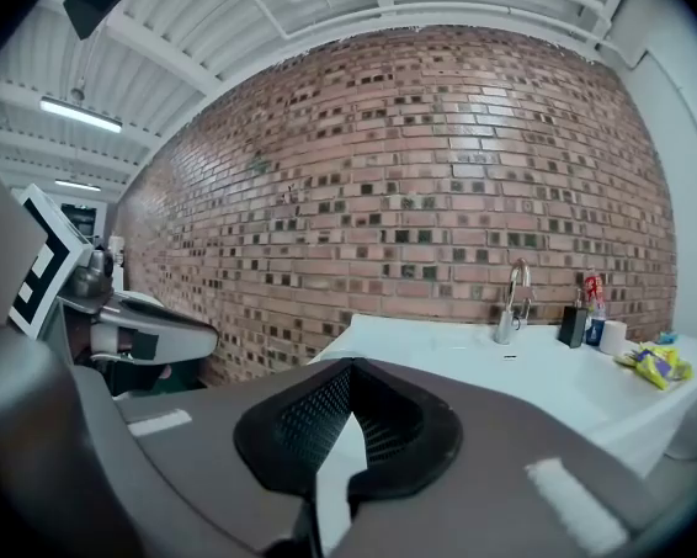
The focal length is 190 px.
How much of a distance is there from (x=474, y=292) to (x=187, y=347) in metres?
0.695

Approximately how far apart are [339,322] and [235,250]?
0.665 m

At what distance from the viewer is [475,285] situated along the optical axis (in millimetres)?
545

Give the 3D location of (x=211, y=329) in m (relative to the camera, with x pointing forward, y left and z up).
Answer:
(0.142, 0.122, -0.047)

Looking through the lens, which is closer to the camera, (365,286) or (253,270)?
(365,286)

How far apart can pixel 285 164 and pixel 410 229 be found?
66.5cm

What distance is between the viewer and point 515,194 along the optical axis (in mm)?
473

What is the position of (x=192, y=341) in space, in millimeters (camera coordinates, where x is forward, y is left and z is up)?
(115, 119, -49)

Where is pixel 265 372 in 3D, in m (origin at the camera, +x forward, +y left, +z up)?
(0.855, 0.423, -0.482)

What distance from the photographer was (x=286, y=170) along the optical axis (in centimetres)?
76.8

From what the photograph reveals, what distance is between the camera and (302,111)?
0.735 m

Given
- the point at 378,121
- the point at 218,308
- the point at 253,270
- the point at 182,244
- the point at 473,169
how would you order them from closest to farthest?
1. the point at 473,169
2. the point at 378,121
3. the point at 253,270
4. the point at 218,308
5. the point at 182,244

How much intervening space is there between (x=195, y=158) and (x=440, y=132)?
5.765 ft

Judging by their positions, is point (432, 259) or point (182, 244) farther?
point (182, 244)

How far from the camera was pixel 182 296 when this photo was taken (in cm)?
110.7

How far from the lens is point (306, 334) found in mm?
761

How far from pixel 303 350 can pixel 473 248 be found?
0.770 metres

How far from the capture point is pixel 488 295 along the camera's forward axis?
531mm

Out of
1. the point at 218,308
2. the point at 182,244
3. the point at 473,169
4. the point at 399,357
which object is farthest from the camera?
the point at 182,244

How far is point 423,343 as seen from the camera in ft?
1.714

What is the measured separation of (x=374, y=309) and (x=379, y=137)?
681mm

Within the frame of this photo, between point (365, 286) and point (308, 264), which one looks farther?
point (308, 264)

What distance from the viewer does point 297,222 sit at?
75.3 cm
